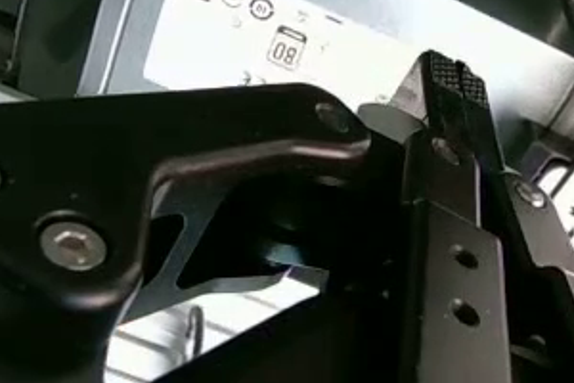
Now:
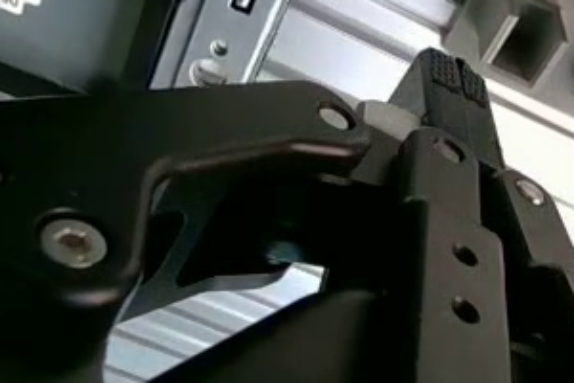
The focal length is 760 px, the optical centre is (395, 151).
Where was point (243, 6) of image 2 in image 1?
out of view
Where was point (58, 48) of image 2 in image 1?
hidden
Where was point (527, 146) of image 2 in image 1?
out of view
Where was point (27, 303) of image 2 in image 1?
on the gripper
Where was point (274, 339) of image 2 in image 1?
on the gripper
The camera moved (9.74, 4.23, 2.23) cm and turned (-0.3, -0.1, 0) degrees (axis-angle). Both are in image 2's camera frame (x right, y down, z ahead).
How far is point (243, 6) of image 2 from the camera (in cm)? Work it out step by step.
In image 1: out of view, so can't triangulate
Depth by eye ≈ 18.9 cm
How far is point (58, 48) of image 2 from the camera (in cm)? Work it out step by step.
In image 1: hidden, so can't triangulate
Depth by eye ≈ 21.4 cm
